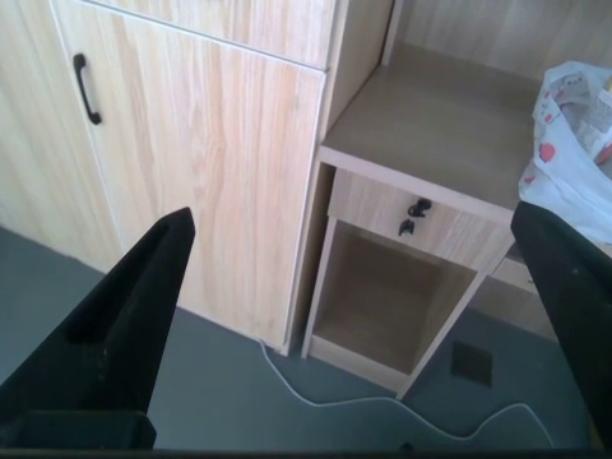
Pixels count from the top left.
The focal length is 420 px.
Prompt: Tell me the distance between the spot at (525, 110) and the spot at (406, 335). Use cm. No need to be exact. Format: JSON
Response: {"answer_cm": 55}

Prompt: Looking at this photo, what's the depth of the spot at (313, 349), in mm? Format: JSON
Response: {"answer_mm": 1032}

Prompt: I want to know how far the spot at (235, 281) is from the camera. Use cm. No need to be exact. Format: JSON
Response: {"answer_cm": 88}

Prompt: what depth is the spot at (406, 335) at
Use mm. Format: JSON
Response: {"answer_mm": 1004}

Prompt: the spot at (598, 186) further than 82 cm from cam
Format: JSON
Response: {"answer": false}

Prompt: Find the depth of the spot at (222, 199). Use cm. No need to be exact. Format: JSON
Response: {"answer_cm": 74}

